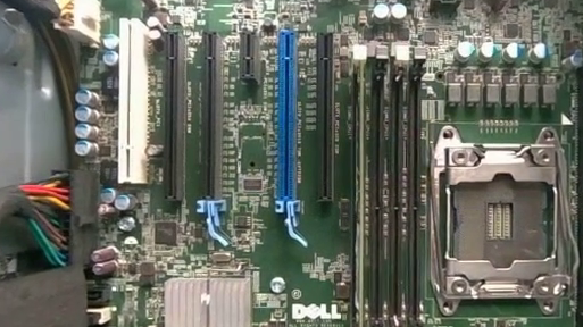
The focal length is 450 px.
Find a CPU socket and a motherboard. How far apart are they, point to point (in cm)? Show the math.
CPU socket: pixel (500, 210), depth ≈ 24.5 cm
Motherboard: pixel (394, 153), depth ≈ 24.4 cm
Difference across the image ≈ 6.6 cm
Depth difference = 24.5 − 24.4 = 0.1 cm
Straight-line distance = √(difference across the image² + depth difference²) = √(6.6² + 0.1²) = 6.6 cm
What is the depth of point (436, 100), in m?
0.247
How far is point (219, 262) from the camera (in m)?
0.244
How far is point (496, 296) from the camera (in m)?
0.241
